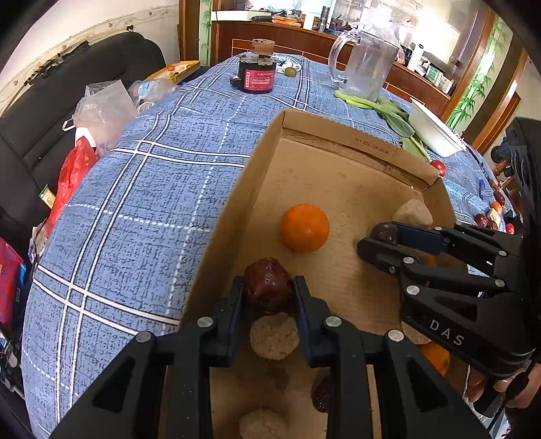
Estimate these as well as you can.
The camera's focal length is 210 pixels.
Q: Quick one: the wrinkled red date at pixel <268, 285> nearer the lens than the open cardboard box at pixel <342, 133>?
A: Yes.
Q: Can you estimate how far the point at <169, 230> is from the dark purple round fruit at pixel <384, 232>?
A: 16.4 cm.
Q: What's the range from the camera to the dark purple round fruit at pixel <384, 232>?
A: 14.3 cm.
Q: how far away is the point at <324, 323> from the camera in this shot
A: 7.2 cm.
Q: what is distance between the point at <261, 65> and the open cardboard box at pixel <342, 133>
A: 16.7 cm.
